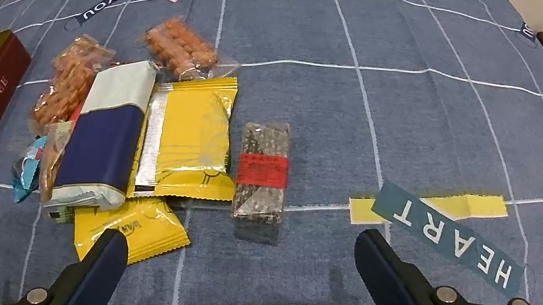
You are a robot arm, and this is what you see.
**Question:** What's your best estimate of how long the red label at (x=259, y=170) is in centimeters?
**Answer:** 2.6 cm

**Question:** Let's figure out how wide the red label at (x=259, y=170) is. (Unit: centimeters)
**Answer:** 1.7 cm

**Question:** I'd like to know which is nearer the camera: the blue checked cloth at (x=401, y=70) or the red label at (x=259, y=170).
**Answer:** The red label

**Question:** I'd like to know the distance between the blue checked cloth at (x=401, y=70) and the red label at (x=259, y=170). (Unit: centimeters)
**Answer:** 17.2 cm

